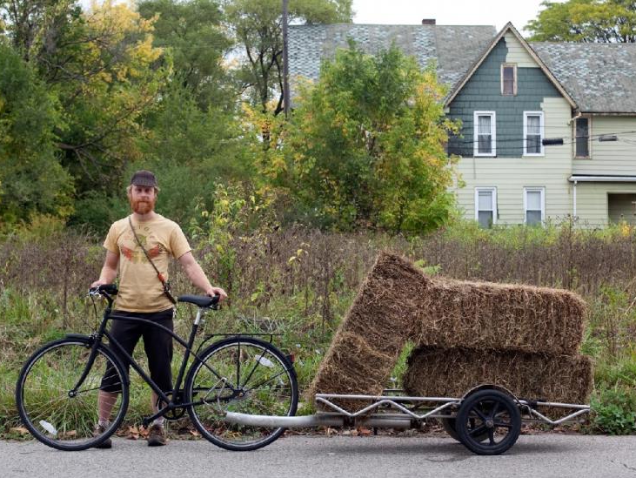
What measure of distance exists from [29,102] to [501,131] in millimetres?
18869

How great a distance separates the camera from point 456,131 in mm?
31788

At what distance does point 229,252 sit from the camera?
12.1 m

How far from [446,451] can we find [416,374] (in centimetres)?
63

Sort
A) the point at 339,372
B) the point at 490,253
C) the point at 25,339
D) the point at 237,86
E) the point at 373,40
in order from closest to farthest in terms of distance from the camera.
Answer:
the point at 339,372, the point at 25,339, the point at 490,253, the point at 373,40, the point at 237,86

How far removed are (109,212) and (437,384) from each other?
25838 mm

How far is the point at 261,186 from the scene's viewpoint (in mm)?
26904

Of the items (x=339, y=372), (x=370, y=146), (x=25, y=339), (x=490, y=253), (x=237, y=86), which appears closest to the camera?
(x=339, y=372)

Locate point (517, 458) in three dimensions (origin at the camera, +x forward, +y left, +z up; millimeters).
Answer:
(7646, -1475, -1623)

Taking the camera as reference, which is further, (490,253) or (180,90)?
(180,90)

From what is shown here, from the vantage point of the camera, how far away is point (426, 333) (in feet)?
25.9

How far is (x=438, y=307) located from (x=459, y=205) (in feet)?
108

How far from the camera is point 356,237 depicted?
728 inches

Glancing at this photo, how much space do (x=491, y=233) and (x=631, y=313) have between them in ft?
41.1

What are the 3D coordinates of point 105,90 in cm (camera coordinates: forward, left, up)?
(3672, 756, 530)

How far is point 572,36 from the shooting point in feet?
199

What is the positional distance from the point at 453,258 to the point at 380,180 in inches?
448

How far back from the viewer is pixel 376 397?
7.82m

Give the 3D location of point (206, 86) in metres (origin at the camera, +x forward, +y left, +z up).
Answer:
(54.30, 5.87, 8.02)

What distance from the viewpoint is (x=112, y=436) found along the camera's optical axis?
8527mm

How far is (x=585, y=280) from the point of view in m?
13.1

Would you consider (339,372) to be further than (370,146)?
No

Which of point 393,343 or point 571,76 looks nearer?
point 393,343
